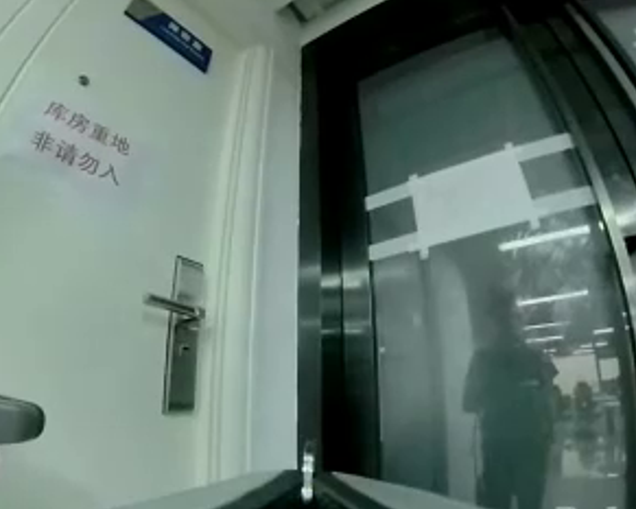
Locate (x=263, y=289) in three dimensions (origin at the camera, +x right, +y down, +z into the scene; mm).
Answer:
(-138, 87, 819)

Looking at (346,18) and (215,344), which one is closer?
(215,344)

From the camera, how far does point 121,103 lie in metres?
0.63

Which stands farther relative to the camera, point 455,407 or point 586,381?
point 455,407

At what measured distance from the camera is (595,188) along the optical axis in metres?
0.66

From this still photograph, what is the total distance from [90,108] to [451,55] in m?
1.14

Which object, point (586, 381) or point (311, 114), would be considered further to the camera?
point (311, 114)

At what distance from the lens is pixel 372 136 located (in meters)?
1.15

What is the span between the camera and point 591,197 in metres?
0.69

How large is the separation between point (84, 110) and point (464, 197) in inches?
36.72

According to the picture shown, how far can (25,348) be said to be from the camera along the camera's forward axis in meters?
0.39

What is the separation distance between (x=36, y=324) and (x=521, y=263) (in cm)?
100.2

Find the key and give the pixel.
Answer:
(307, 462)

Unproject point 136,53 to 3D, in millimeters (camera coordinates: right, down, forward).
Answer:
(-424, -491, 684)

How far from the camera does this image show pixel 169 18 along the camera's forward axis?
791 millimetres

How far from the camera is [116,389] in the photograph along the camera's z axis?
491 millimetres

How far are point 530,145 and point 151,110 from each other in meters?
0.97

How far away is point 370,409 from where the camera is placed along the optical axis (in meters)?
0.83
